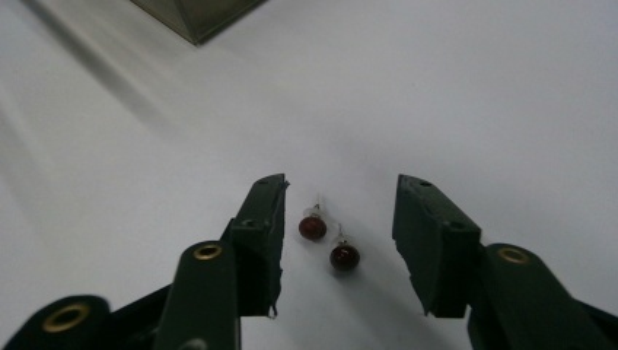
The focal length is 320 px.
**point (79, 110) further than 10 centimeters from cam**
Yes.

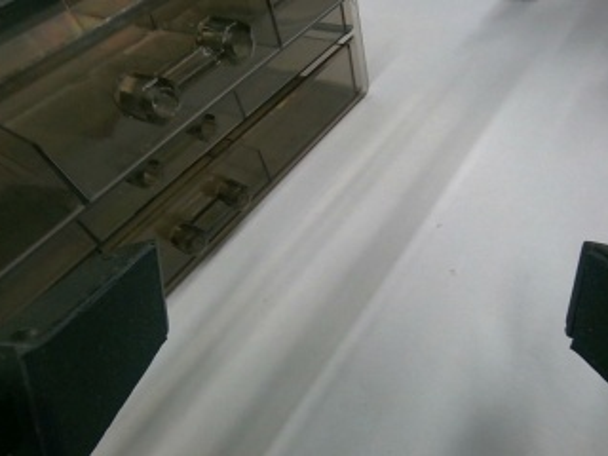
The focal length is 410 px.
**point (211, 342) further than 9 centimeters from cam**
Yes.

